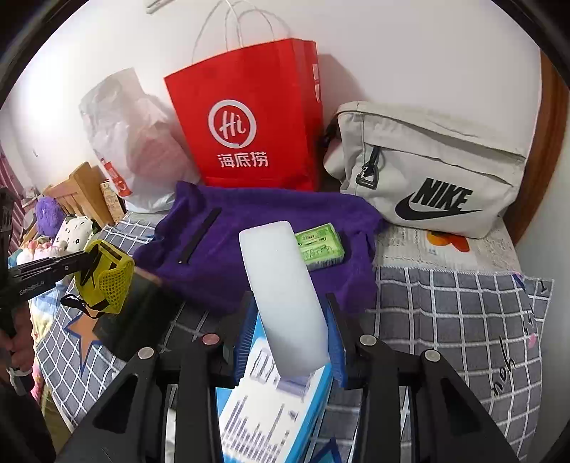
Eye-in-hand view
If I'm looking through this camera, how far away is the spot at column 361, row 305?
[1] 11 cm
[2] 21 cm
2

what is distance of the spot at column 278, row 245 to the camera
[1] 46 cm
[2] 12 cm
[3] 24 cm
2

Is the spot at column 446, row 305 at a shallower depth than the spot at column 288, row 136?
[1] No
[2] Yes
2

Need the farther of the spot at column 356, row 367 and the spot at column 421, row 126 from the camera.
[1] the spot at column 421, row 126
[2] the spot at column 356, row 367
1

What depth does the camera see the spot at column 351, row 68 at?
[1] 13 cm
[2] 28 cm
2

